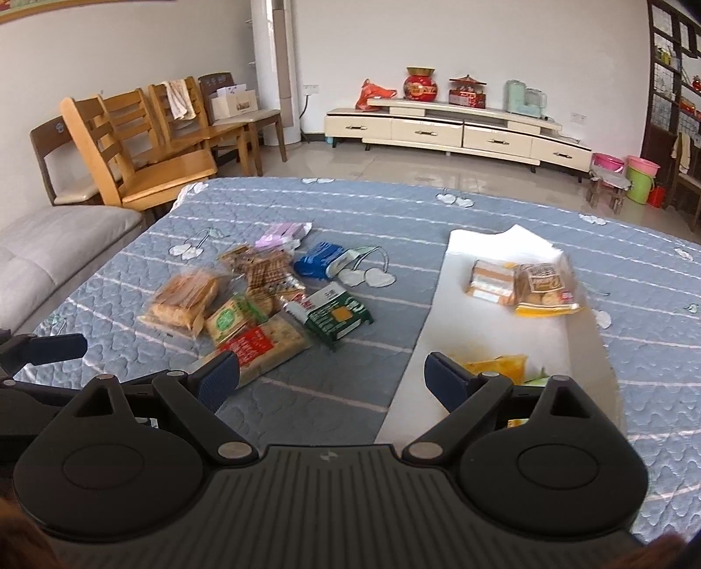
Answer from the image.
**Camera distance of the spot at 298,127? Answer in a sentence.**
The depth of the spot at 298,127 is 2.600 meters.

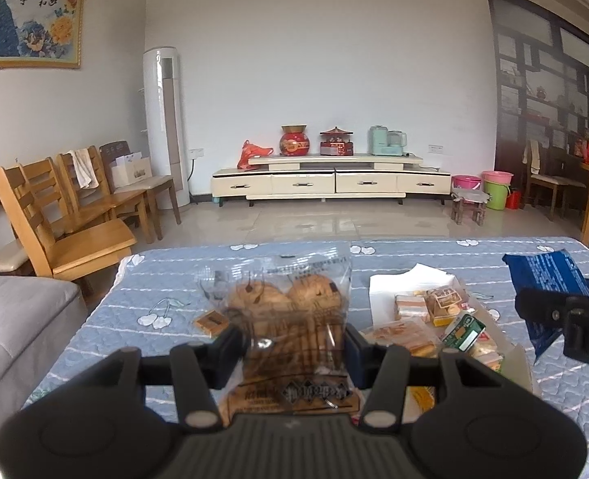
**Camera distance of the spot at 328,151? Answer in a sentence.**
The depth of the spot at 328,151 is 2.493 meters.

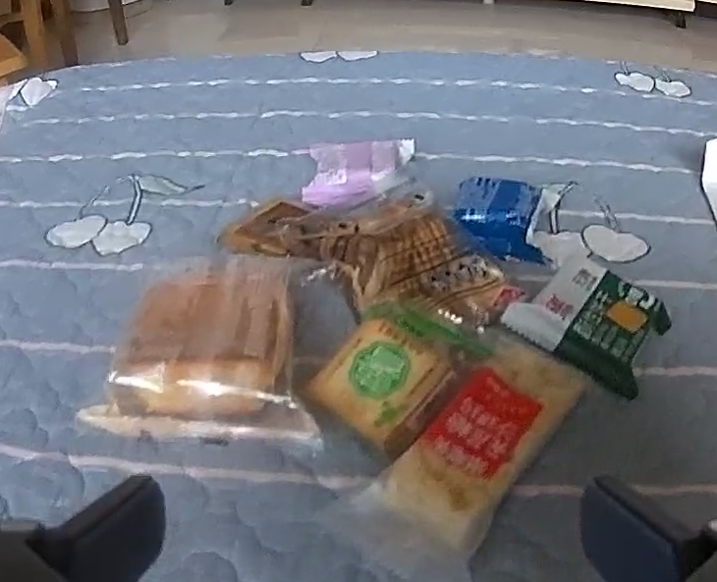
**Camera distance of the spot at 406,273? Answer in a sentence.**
The depth of the spot at 406,273 is 0.301 meters.

